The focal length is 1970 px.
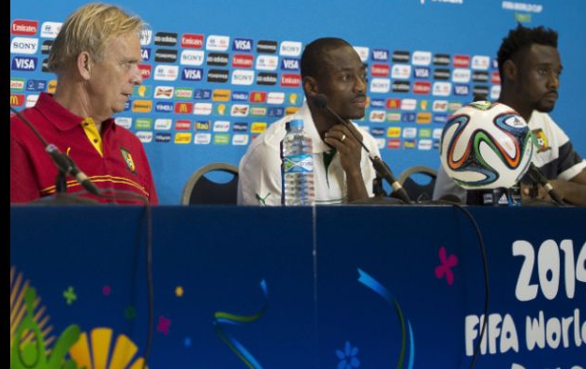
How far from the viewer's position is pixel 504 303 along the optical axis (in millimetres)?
4440

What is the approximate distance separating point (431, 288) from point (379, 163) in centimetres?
66

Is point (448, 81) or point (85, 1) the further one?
point (448, 81)

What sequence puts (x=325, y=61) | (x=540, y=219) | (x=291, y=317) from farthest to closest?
(x=325, y=61) > (x=540, y=219) > (x=291, y=317)

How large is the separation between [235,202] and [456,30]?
234cm

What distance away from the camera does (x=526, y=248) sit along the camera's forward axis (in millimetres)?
4530

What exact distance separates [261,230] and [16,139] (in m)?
1.47

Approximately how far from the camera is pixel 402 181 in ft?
25.9

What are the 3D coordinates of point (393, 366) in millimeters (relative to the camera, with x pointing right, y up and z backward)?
(208, -376, -4071)

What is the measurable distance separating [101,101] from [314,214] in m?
1.88

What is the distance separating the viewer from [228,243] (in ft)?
12.0

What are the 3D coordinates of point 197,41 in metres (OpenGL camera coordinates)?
(-0.38, 0.56, -7.80)

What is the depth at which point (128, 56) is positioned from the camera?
5.73 m

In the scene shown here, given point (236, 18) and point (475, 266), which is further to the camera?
point (236, 18)

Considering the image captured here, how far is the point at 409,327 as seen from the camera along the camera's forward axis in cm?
413

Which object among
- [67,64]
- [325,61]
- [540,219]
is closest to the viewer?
[540,219]

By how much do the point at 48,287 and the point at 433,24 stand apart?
19.8ft

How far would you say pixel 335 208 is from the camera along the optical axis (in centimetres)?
394

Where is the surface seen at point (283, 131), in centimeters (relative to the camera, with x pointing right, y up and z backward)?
(-3, 18, -660)

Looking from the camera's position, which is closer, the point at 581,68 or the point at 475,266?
the point at 475,266

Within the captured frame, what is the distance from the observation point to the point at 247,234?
3694 mm

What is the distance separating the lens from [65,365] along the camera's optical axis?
3267 millimetres

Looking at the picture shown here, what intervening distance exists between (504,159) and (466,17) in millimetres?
4378
